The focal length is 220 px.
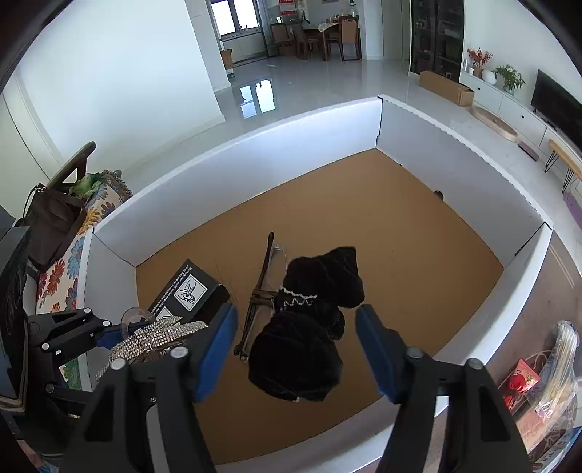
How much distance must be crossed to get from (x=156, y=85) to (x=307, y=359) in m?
1.990

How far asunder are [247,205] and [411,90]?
8.753ft

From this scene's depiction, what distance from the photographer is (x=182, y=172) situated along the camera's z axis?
238mm

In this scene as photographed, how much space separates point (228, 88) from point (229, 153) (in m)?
3.157

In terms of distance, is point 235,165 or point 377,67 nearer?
point 235,165

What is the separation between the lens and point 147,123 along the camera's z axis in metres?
1.323

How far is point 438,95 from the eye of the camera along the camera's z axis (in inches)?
66.35

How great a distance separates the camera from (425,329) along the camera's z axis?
18.7 cm

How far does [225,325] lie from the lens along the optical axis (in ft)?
0.324

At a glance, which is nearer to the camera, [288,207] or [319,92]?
[288,207]

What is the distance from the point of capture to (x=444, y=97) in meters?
1.624

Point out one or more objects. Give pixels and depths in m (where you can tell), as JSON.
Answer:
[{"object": "red packet", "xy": [520, 378]}, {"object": "black velvet hair tie", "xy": [306, 328]}, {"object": "shallow white box", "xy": [233, 171], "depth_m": 0.273}, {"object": "glasses", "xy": [260, 291]}]

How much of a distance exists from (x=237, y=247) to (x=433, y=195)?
0.927 feet

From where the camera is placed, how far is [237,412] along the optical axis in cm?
17.1

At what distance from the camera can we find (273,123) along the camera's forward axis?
0.256m

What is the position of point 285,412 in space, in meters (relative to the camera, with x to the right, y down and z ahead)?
(-0.009, 0.150, 0.166)

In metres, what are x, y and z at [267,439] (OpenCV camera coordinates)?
(-0.026, 0.178, 0.152)

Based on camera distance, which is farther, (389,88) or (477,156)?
(389,88)
